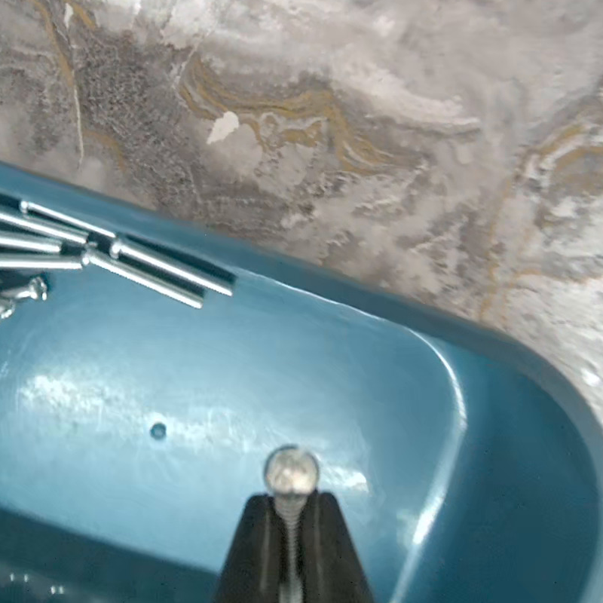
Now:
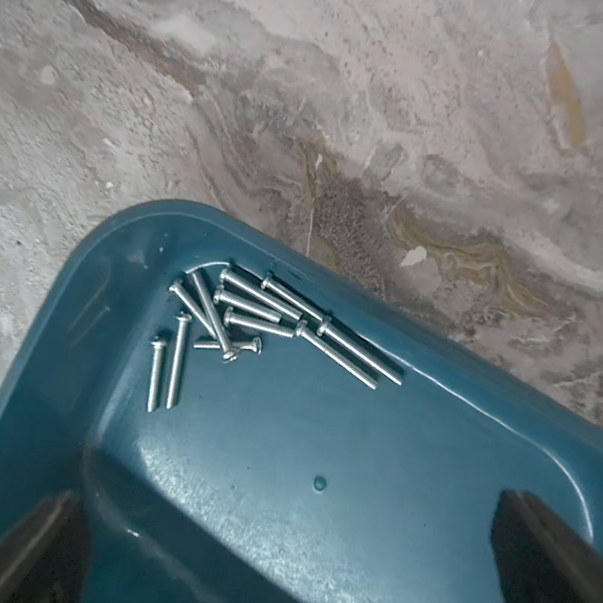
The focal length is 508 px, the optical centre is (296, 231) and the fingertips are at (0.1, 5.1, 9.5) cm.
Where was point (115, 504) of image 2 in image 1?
out of view
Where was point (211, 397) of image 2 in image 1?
out of view
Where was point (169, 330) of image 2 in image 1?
out of view
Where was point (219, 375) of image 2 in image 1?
[1, 334]
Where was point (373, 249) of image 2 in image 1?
[168, 128]
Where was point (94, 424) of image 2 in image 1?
out of view
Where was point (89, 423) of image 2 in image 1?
out of view
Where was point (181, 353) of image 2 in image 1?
out of view
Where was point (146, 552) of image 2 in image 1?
out of view
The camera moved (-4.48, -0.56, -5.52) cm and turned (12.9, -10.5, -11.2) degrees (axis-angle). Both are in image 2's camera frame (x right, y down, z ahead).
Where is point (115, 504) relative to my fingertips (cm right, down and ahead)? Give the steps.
In image 1: out of view, so can't triangulate
Depth by eye ≈ 24.5 cm
Right of the camera ≈ -8.7 cm
Down from the camera ≈ 12.3 cm
Offset = (right, down, depth) - fingertips = (-8.7, 12.3, 24.5) - (0.1, 5.1, 9.5) = (-8.8, 7.2, 15.0) cm
Between the fingers? no
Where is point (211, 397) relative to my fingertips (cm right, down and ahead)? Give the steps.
In image 1: out of view, so can't triangulate
Depth by eye ≈ 24.8 cm
Right of the camera ≈ -4.1 cm
Down from the camera ≈ 7.6 cm
Offset = (right, down, depth) - fingertips = (-4.1, 7.6, 24.8) - (0.1, 5.1, 9.5) = (-4.2, 2.5, 15.3) cm
Between the fingers? no
